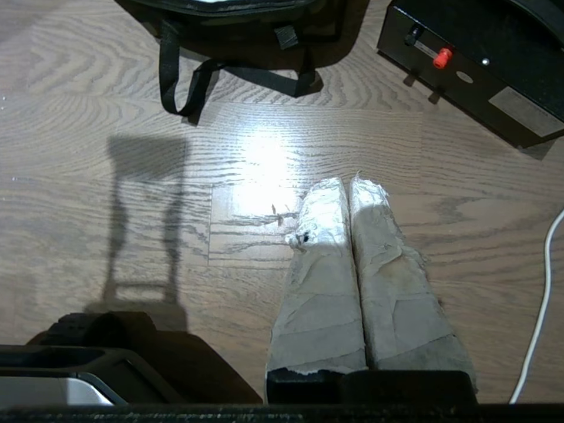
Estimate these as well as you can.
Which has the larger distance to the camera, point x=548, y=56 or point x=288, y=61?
Point x=288, y=61.

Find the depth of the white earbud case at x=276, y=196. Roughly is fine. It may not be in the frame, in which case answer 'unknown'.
unknown

